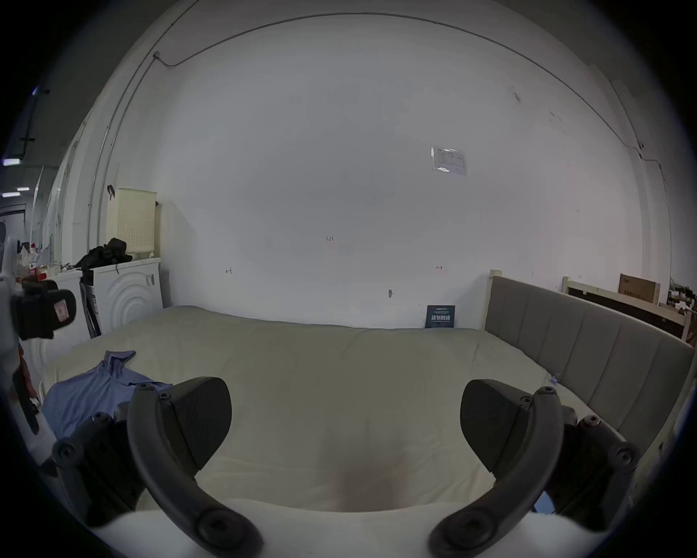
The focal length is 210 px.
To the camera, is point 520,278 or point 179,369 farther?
point 520,278

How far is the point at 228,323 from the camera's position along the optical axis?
0.99 metres

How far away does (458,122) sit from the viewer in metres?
0.93

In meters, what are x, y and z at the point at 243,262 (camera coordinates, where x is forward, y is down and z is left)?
(1.130, -0.099, 0.629)

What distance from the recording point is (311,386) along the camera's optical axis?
0.57 m

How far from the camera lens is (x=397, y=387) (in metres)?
0.57

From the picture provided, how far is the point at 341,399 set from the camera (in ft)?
1.69

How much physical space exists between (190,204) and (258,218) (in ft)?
1.97

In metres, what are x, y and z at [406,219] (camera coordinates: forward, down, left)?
(1.052, -0.319, -0.312)

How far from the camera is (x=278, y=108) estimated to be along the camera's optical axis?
96.0 cm

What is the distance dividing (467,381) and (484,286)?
735 mm

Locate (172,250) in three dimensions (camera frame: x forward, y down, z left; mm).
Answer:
(1155, -217, 1299)

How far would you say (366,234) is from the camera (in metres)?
1.07

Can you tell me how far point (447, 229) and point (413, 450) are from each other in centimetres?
104.9

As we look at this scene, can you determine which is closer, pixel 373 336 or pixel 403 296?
pixel 373 336

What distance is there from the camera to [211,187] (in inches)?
42.02

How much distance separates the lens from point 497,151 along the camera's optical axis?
942 mm

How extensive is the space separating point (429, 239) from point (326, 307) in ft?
2.26

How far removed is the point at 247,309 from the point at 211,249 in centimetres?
45.6

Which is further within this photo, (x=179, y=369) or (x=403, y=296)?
(x=403, y=296)

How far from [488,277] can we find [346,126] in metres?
1.22
